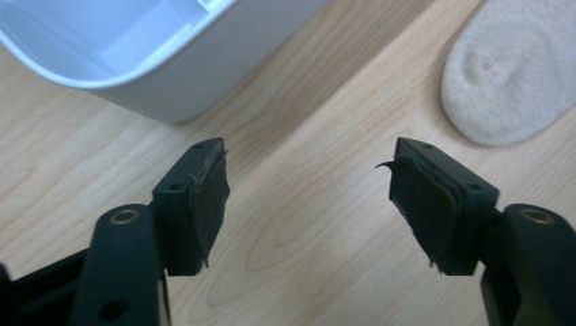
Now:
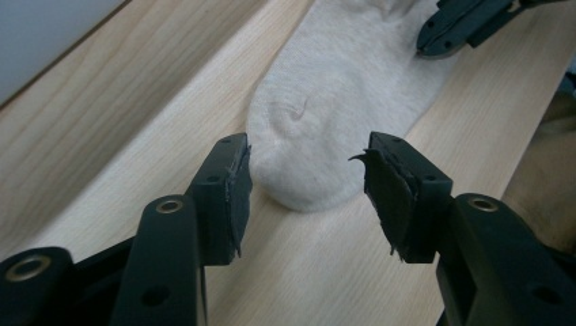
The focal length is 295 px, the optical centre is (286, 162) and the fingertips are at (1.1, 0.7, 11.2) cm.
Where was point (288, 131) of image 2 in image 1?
[479, 77]
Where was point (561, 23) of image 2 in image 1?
out of view
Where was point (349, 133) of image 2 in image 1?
[535, 83]
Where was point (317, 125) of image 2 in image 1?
[503, 76]
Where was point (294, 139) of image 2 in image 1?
[481, 85]
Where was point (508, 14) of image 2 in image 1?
out of view
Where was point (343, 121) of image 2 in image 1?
[530, 72]
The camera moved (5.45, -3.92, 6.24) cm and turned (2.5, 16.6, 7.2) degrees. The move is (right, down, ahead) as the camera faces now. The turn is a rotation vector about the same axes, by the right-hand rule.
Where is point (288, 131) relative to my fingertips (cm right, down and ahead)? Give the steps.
In image 1: (479, 77)
Lens distortion: small
With the camera's turn undone = (479, 77) rotated by (-2.5, -16.6, -7.2) degrees = (363, 85)
Shift in x = 363 − 288 = 75 px
Pixels from centre = 363 − 286 = 77 px
Depth = (focal length × move right − pixels from centre × move ahead) ÷ shift = (295 × 5.45 − 77 × 6.24) ÷ 75 = (1607.75 − 480.48) ÷ 75 = 1127.27 ÷ 75 = 15.0 cm
Right of the camera = (x − centre x) × depth ÷ focal length = (288 − 286) × 15.0 ÷ 295 = 0.1 cm
Down from the camera = (y − centre y) × depth ÷ focal length = (131 − 162) × 15.0 ÷ 295 = -1.6 cm
From the fingertips = (right, down, depth) − fingertips = (0.1, -1.6, 15.0) − (1.1, 0.7, 11.2) = (-1.0, -2.3, 3.8) cm
Would closing now pinch that exact spot? no
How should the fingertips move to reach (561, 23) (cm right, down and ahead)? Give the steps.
In image 1: out of view, so can't triangulate
Depth ≈ 21.2 cm
Right of the camera = (x − centre x) × depth ÷ focal length = (561 − 286) × 21.2 ÷ 295 = 19.8 cm
Down from the camera = (y − centre y) × depth ÷ focal length = (23 − 162) × 21.2 ÷ 295 = -10.0 cm
From the fingertips = (right, down, depth) − fingertips = (19.8, -10.0, 21.2) − (1.1, 0.7, 11.2) = (18.7, -10.7, 10.0) cm
Would closing now pinch that exact spot? no
